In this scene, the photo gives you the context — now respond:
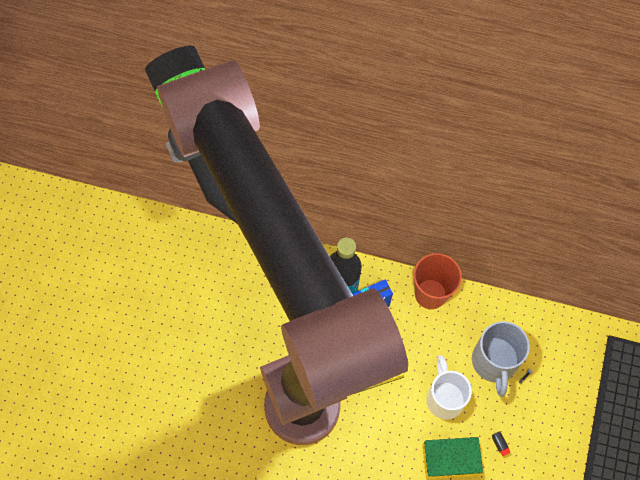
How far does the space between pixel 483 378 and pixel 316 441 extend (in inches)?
12.45

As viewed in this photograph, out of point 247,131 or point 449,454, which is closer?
point 247,131

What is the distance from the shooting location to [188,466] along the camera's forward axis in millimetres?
1811

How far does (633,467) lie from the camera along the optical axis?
1.81 metres

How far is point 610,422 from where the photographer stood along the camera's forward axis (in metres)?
1.84

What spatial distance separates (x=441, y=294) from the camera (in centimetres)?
193.1

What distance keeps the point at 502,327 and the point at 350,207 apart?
107.5 centimetres

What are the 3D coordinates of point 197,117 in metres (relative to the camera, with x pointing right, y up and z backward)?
(-0.158, 0.158, -1.377)

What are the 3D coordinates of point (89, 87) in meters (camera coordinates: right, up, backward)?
(-0.644, 0.426, -2.978)

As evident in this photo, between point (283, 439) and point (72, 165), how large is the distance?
52.90 inches

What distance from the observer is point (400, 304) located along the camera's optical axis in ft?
6.32

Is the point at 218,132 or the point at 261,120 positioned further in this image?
the point at 261,120

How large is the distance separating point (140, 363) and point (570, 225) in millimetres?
1419

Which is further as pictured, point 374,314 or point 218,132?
point 218,132

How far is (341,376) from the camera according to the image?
1.11 metres

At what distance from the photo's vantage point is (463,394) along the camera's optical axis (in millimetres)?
1854

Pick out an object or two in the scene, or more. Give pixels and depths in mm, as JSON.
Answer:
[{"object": "cup", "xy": [436, 280], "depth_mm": 1937}, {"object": "sponge", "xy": [452, 458], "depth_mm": 1793}]

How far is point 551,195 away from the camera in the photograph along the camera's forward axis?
113.83 inches
